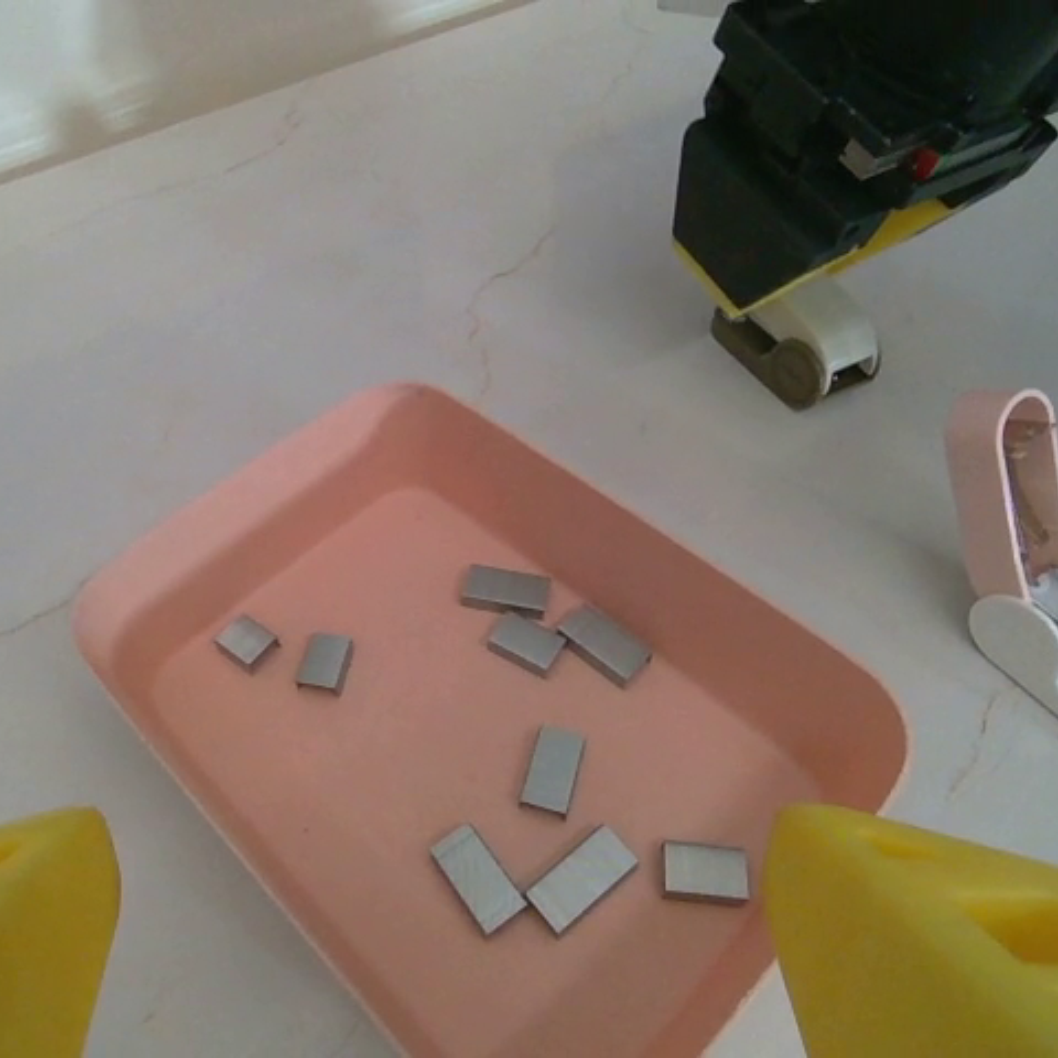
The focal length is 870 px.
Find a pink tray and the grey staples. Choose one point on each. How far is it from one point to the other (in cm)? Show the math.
Pink tray: pixel (162, 620), depth ≈ 25.5 cm
Grey staples: pixel (554, 768), depth ≈ 23.0 cm
Gap in the image plane ≈ 11.7 cm
Depth gap = 25.5 - 23.0 = 2.5 cm
Total distance = √(gap in the image plane² + depth gap²) = √(11.7² + 2.5²) = 12.0 cm
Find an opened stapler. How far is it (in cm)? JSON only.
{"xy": [1039, 578], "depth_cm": 23.4}
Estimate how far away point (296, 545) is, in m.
0.282
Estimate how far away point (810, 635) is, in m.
0.206
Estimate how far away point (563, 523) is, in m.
0.256
